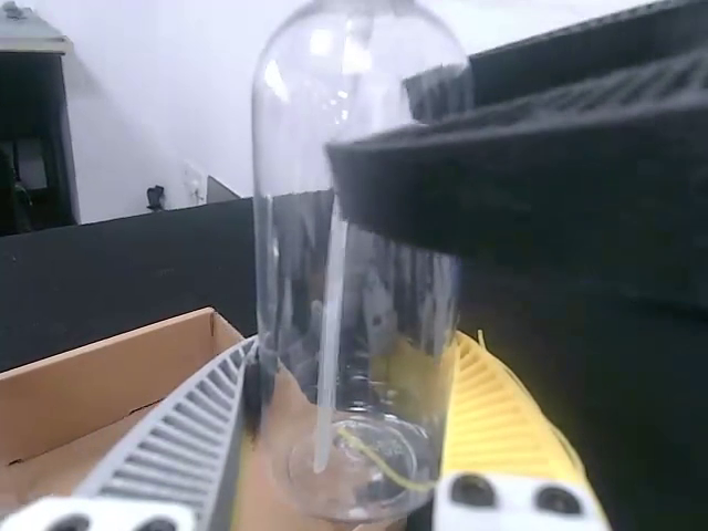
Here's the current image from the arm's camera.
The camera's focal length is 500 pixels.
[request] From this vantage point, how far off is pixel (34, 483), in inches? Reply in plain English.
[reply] Pixel (34, 483) has a depth from the camera of 9.6 in.
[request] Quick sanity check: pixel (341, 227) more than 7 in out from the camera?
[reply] No.
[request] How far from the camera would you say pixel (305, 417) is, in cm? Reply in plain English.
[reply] Pixel (305, 417) sits 10.5 cm from the camera.
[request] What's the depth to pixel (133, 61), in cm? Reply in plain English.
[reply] Pixel (133, 61) is at a depth of 151.1 cm.
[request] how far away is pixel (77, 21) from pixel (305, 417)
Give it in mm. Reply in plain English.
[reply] The distance of pixel (305, 417) from pixel (77, 21) is about 1706 mm.
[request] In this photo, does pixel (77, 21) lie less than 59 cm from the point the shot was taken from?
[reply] No.
